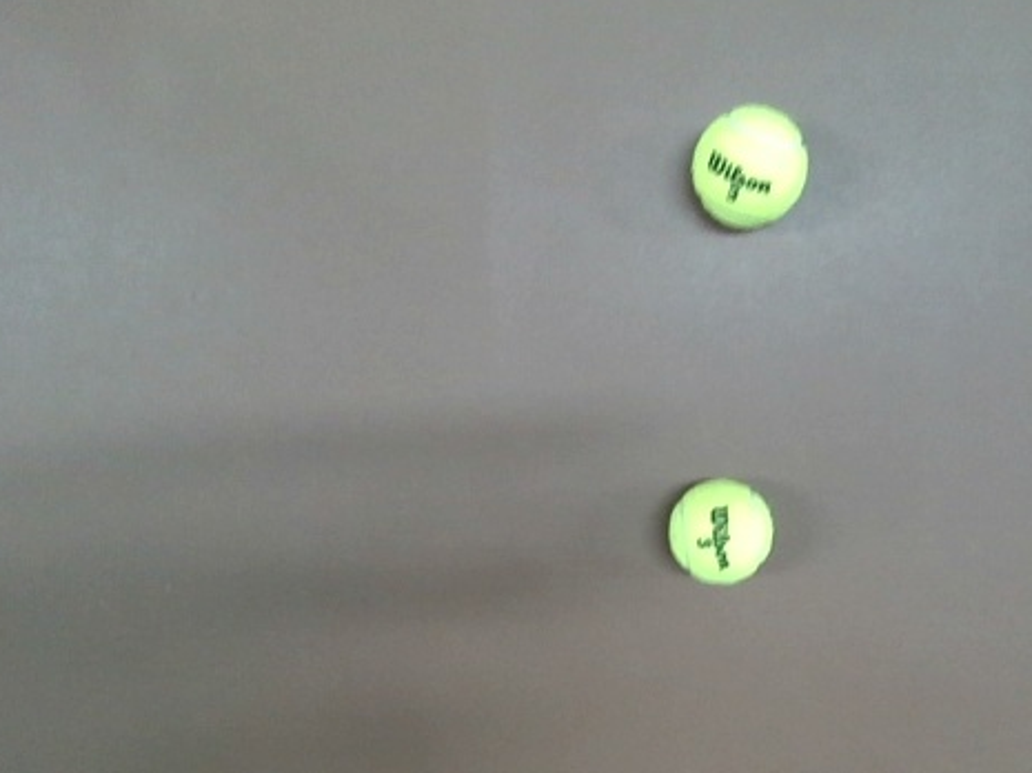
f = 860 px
Q: Let me know whether the tennis ball located at (749,158) exceeds 3 cm in width. Reply YES or NO.
A: YES.
Q: depth from camera for the tennis ball located at (749,158)
Use cm.
A: 50.0
